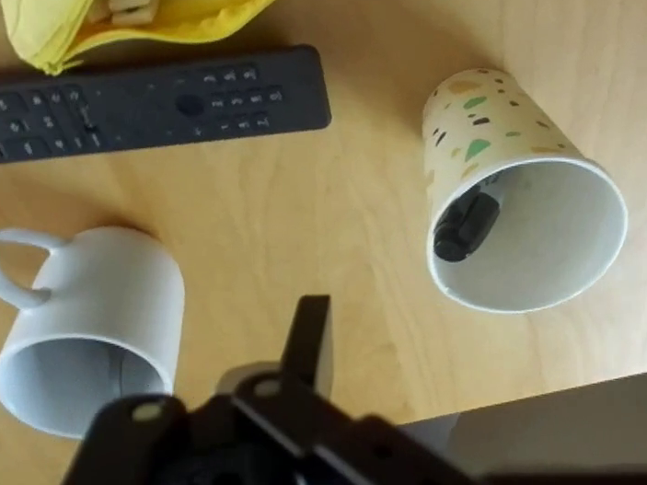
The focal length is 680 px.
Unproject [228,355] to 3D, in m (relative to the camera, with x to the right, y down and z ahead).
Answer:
(-0.064, 0.078, 0.477)

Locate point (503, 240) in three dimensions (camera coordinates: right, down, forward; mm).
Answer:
(87, -1, 319)

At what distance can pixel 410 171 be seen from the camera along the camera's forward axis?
1.270 feet

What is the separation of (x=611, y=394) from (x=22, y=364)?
1064 mm

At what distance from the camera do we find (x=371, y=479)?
0.280ft

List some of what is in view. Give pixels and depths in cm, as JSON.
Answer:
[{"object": "cup", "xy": [483, 125], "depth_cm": 29.1}, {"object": "marker", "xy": [467, 224], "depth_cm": 26.8}]

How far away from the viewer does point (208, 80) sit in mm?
320

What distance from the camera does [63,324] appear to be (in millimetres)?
326

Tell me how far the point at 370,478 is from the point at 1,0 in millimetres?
278

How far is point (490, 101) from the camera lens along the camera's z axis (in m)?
0.310

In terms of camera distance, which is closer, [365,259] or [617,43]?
[617,43]

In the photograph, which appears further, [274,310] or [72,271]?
[274,310]

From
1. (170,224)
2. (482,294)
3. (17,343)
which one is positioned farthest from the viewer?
(170,224)

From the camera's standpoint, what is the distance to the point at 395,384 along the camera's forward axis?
1.653 ft

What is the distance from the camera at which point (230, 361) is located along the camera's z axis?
0.480 meters

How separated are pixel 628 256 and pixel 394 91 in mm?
204

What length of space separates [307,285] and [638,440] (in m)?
0.904

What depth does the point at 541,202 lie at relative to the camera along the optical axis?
1.038ft
